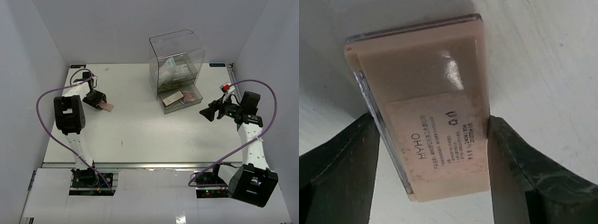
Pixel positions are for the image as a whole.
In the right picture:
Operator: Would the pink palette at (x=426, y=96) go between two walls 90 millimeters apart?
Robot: Yes.
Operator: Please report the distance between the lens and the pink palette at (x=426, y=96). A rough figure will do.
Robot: 128 millimeters.
